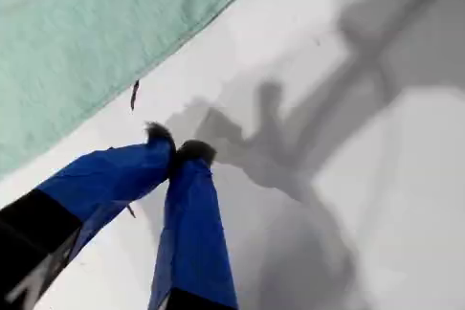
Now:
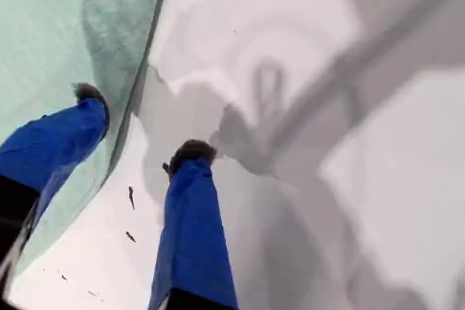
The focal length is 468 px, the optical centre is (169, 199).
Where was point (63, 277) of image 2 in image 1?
hidden
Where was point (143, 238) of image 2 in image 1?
[145, 228]
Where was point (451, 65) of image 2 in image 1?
out of view
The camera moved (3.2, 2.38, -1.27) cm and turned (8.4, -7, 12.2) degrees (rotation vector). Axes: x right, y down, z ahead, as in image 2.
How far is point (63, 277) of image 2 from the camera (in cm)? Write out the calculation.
Match in image 1: hidden, so can't triangulate
Estimated depth ≈ 25.3 cm
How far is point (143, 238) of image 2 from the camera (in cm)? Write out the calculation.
Match in image 1: (145, 228)
Lens distortion: small
With the camera's turn undone = (145, 228) rotated by (-8.4, 7, -12.2) degrees = (216, 296)
Parallax in x = 216 − 143 = 73 px
Pixels from centre = 216 − 169 = 47 px
Depth = (focal length × move right − pixels from centre × move ahead) ÷ parallax = (468 × 3.2 − 47 × (-1.27)) ÷ 73 = (1497.6 − (-59.69)) ÷ 73 = 1557.29 ÷ 73 = 21.3 cm
